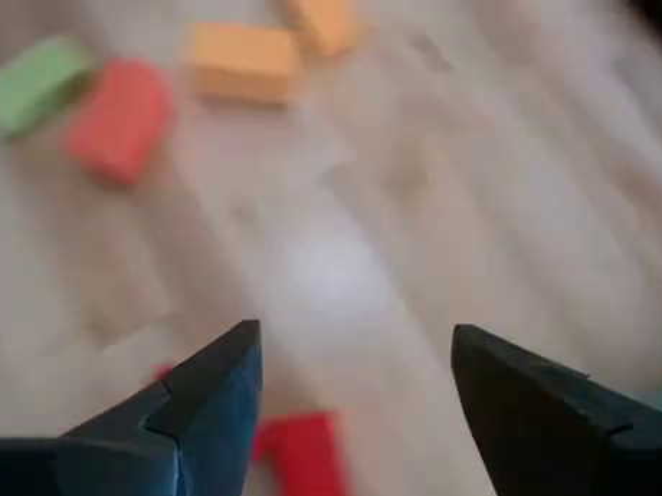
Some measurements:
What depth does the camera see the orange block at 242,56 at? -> Around 25.4 centimeters.
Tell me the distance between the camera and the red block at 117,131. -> That's 24.0 centimeters.
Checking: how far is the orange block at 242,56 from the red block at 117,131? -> I'd say 7.8 centimeters.
